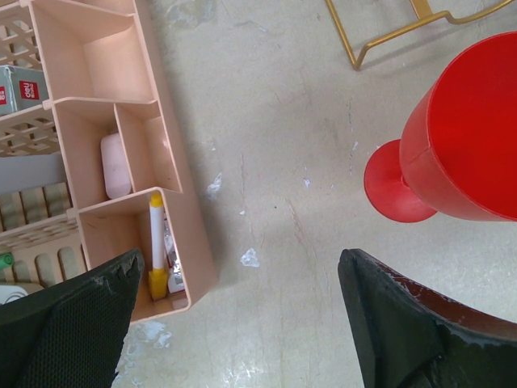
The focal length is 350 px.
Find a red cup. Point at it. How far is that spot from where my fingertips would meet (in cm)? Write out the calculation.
Where the fingertips would meet: at (247, 256), depth ≈ 14.8 cm
Red cup: at (495, 158), depth ≈ 21.3 cm
Ahead = object depth − fingertip depth = 21.3 − 14.8 = 6.5 cm
Right of the fingertips ≈ 15.0 cm
Down from the fingertips ≈ -4.9 cm
Distance = √(ahead² + right² + down²) = √(6.5² + 15.0² + (-4.9)²) = 17.1 cm
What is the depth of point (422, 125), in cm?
15.0
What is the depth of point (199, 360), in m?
0.31
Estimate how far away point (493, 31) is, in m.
0.31
